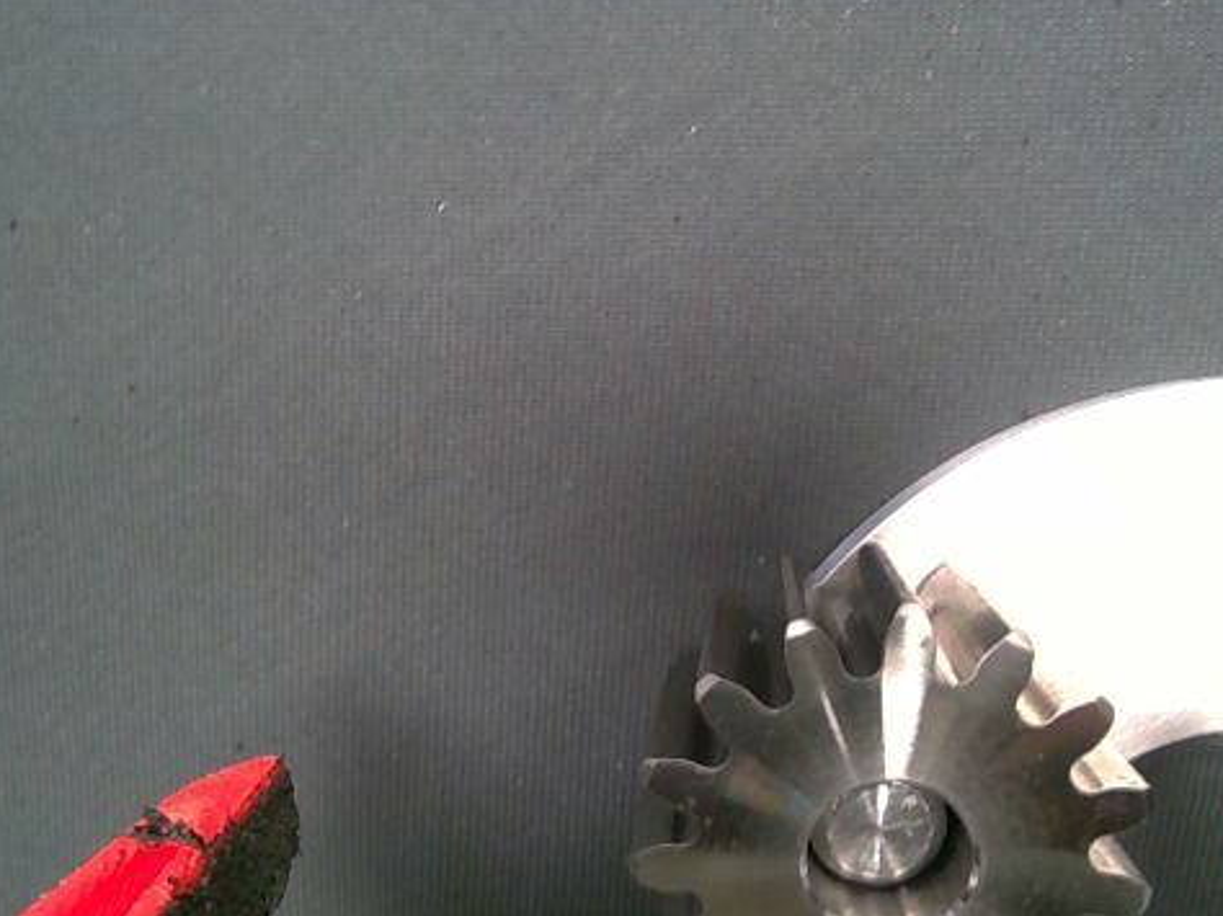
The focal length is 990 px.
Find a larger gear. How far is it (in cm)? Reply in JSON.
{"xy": [896, 855], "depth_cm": 9.6}
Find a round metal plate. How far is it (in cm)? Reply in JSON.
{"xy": [1219, 553], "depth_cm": 11.5}
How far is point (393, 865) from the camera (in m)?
0.14
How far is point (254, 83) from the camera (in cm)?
12.1
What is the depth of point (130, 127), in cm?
12.3
